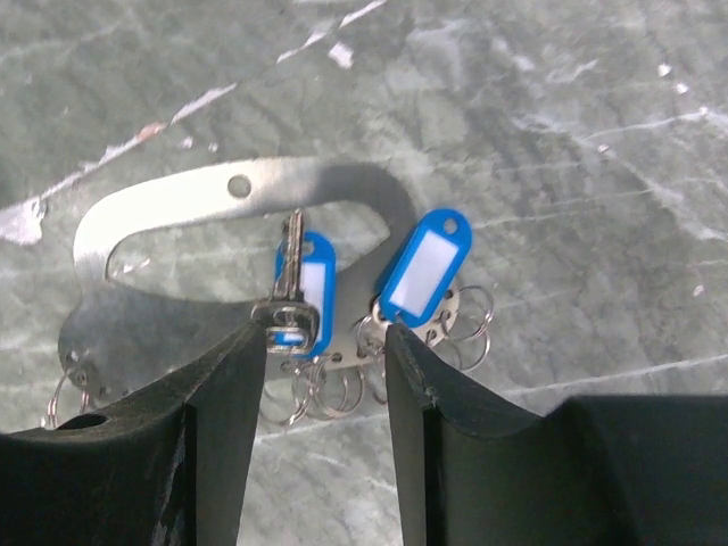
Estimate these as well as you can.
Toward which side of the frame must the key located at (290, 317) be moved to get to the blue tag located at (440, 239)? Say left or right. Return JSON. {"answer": "right"}
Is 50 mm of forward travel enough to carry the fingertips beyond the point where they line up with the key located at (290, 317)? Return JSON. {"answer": true}
